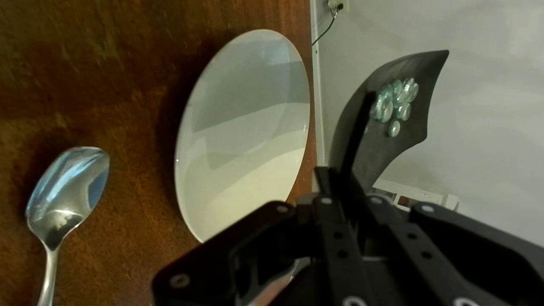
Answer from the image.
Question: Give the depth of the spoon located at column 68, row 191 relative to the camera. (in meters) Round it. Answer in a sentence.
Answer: That's 0.2 m.

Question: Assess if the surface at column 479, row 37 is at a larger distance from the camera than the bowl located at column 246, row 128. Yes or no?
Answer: Yes.

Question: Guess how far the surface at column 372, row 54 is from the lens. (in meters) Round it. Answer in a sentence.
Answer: It's roughly 1.8 m from the lens.

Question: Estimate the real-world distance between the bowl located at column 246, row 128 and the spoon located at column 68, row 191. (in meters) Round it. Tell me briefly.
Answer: About 0.2 m.

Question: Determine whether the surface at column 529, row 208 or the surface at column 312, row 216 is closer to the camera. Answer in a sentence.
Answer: That would be the surface at column 312, row 216.

